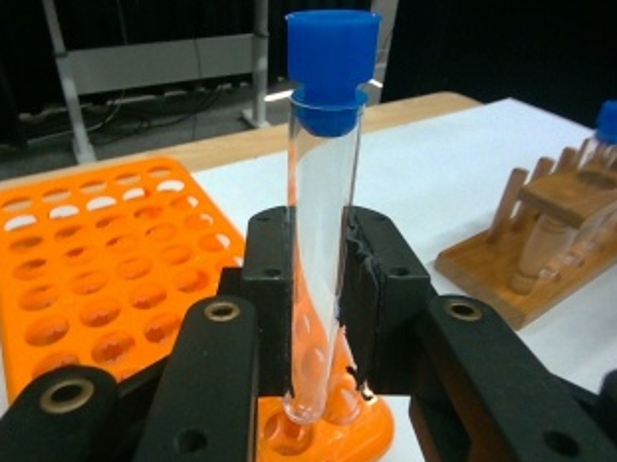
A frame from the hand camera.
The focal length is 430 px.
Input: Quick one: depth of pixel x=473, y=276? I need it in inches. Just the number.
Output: 11.3
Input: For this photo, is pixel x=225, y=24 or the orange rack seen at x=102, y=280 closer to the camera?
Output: orange rack seen at x=102, y=280
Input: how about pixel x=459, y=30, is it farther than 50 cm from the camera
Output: yep
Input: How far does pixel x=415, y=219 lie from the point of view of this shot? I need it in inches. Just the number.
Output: 14.2
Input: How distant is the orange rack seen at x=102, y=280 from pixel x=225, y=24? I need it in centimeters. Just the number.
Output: 205.2
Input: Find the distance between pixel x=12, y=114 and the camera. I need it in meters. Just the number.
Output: 1.333
